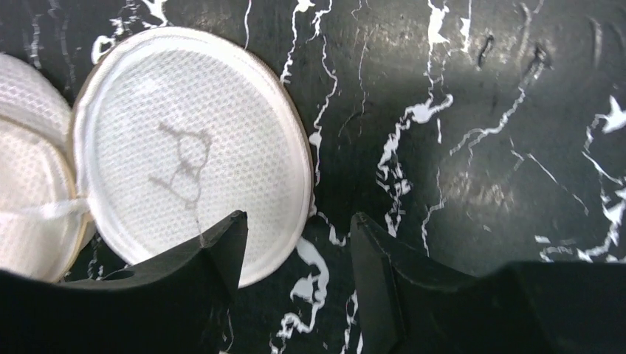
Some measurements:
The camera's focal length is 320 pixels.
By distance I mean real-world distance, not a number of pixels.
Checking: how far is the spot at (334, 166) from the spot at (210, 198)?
0.084m
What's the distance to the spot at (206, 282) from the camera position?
0.090m
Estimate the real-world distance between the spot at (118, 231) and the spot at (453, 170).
0.216m
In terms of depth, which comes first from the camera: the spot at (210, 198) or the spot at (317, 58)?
the spot at (317, 58)
